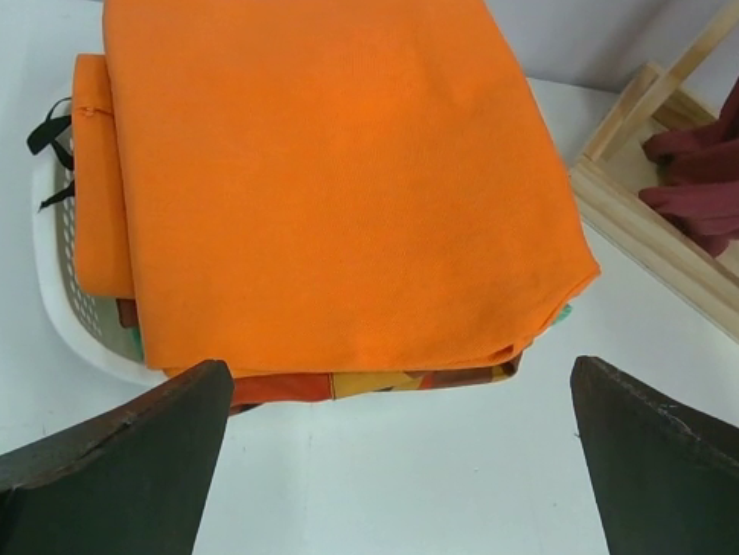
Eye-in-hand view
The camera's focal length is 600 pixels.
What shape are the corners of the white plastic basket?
The basket's visible corner is rounded.

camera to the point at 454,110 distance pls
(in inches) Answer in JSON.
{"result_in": 15.1}

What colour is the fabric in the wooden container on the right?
The fabric there is a dark red or maroon.

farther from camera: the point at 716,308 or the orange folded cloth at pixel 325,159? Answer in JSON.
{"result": "point at 716,308"}

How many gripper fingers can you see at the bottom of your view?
Two gripper fingers.

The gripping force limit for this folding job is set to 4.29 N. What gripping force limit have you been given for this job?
4.29 N

